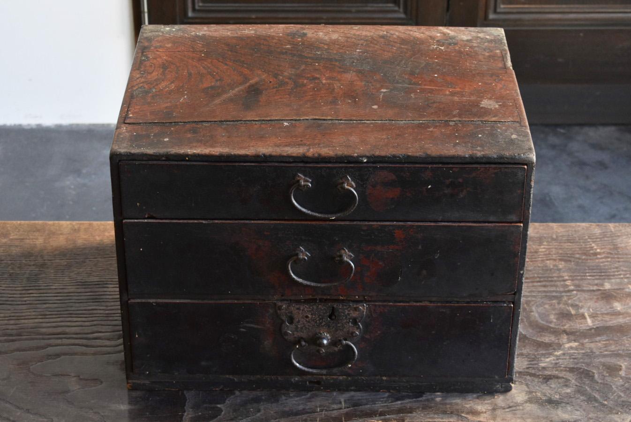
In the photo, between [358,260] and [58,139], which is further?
[58,139]

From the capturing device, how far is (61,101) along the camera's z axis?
3.00m

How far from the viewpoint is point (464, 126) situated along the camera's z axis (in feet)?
3.71

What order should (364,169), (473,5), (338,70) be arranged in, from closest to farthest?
(364,169) < (338,70) < (473,5)

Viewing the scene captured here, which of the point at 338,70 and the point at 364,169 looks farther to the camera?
the point at 338,70

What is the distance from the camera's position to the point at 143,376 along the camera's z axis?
123 centimetres

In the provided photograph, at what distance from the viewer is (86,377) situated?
125cm

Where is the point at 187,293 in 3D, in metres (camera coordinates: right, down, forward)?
(-0.18, 0.11, 1.17)

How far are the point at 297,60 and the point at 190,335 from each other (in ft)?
1.47

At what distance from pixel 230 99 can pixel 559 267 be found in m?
0.66

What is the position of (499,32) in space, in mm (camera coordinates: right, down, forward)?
(301, -291, 1396)

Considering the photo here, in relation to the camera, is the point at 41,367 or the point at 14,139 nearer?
the point at 41,367

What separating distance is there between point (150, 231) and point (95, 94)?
78.3 inches

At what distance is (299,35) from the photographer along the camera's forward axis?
4.57 feet

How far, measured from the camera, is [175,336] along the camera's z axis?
1.21 metres

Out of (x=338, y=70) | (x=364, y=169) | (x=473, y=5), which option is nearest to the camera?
(x=364, y=169)

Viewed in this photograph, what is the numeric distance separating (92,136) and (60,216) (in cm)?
47

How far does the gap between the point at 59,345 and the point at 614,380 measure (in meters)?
0.83

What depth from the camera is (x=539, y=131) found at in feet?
9.92

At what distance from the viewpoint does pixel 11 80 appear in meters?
2.96

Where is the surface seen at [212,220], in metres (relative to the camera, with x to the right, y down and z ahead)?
(-0.13, 0.01, 1.12)

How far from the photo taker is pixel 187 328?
1.20 m

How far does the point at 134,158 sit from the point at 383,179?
0.31 meters
